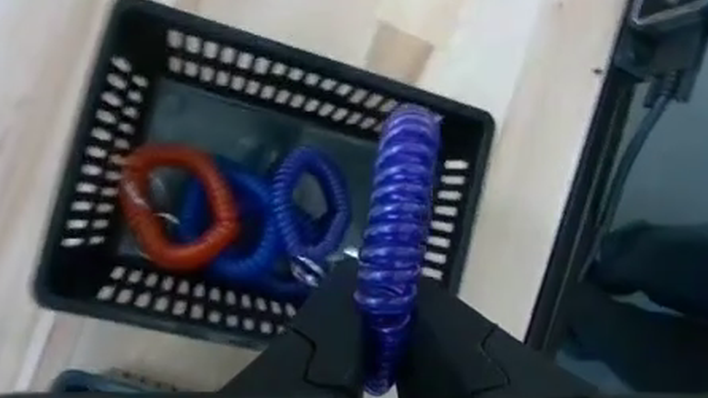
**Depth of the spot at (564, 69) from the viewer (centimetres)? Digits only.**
29.4

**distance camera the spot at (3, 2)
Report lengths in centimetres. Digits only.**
21.2

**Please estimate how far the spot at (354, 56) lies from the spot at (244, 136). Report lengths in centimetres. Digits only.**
6.9

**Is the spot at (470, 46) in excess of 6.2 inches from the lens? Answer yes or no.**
yes

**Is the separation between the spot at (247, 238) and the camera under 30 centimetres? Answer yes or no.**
yes

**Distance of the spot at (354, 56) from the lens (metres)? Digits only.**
0.258

